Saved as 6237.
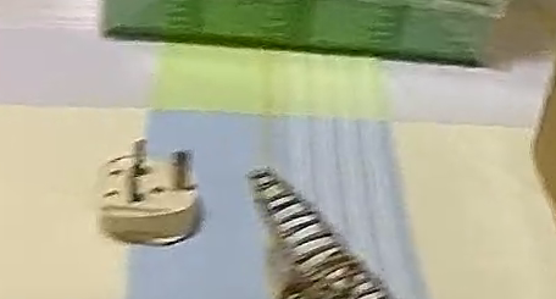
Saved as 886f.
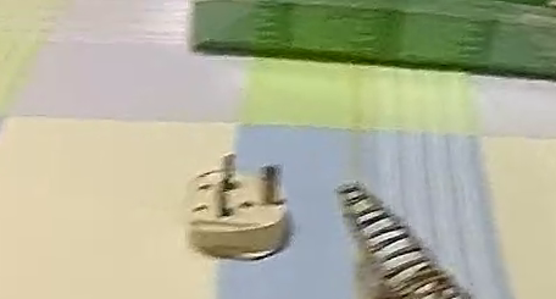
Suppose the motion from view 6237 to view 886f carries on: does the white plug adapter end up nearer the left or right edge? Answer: Right.
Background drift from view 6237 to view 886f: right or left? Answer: Right.
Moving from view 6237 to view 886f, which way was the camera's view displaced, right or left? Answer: Left.
